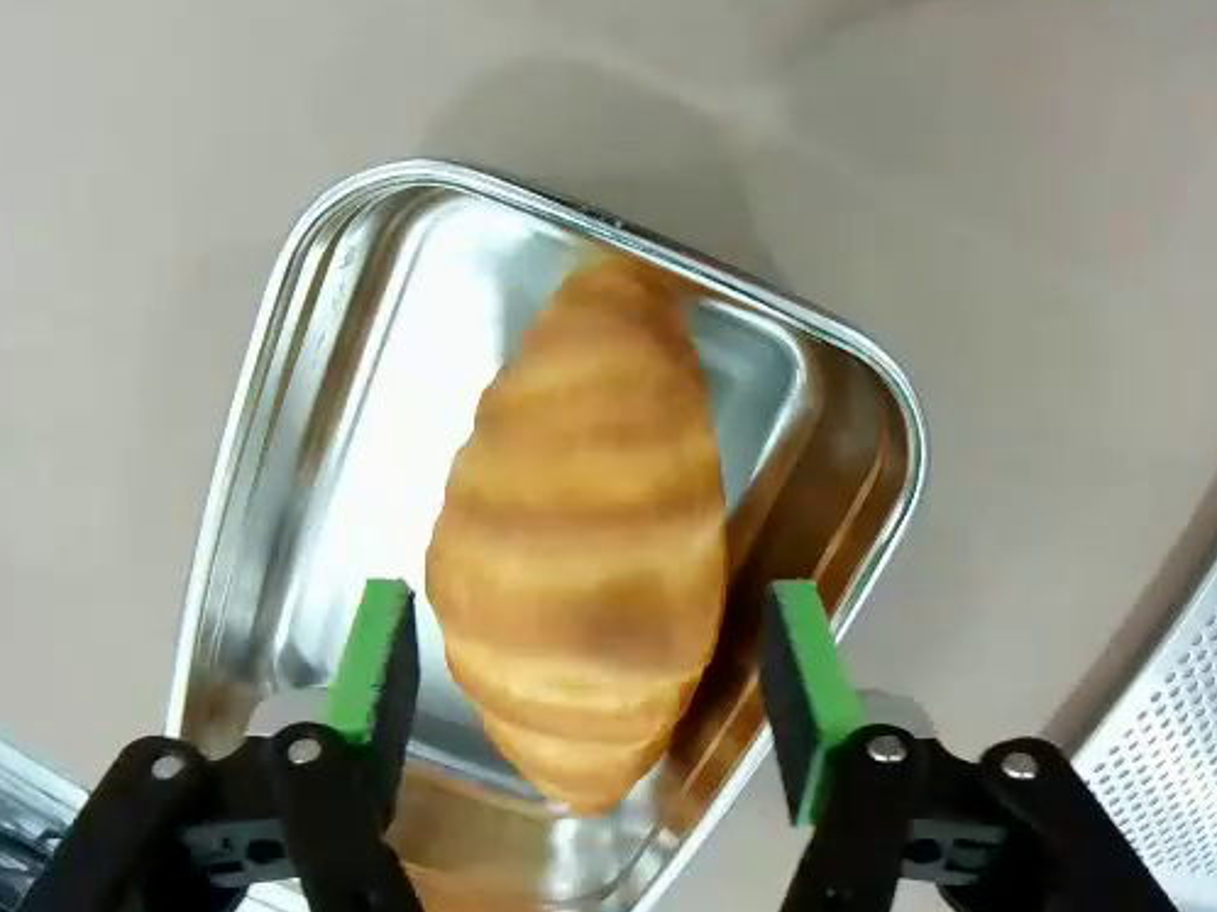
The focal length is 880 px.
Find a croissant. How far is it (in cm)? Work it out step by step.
Pixel: (582, 526)
Edge pixels: (444, 488), (726, 571)
Size in pixels = sqrt((726 - 444)**2 + (571 - 488)**2) = 294 px
True size ~ 6.4 cm
Depth = focal length * true size / size in pixels = 880 * 6.4 / 294 = 19.2 cm
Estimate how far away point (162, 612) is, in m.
0.238
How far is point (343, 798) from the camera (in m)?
0.086
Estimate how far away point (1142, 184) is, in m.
0.194
